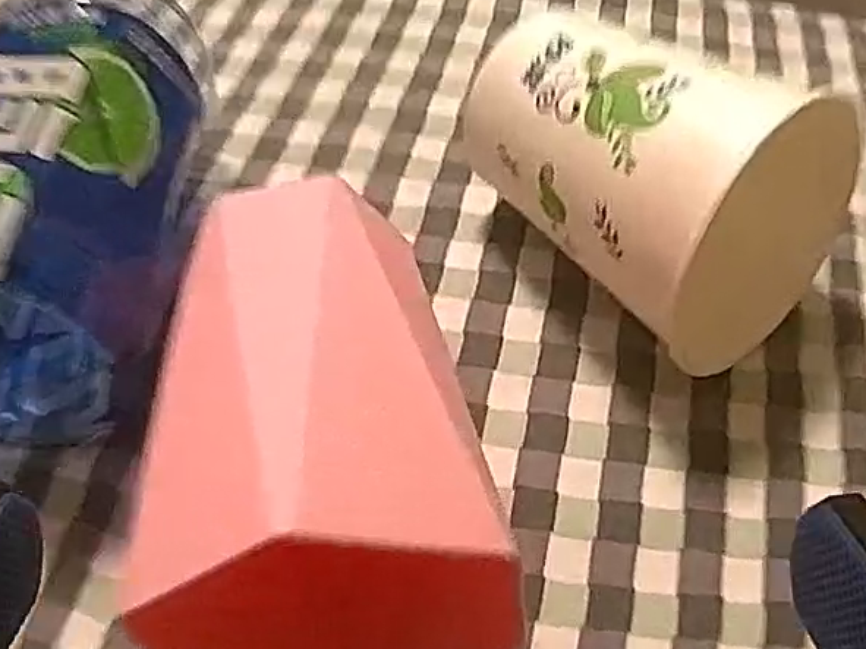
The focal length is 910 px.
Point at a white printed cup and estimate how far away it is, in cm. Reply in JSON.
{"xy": [693, 183], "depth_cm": 17.3}
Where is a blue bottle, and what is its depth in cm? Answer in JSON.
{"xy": [18, 276], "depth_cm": 16.0}
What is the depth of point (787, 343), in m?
0.217
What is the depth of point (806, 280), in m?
0.217
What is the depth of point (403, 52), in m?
0.307
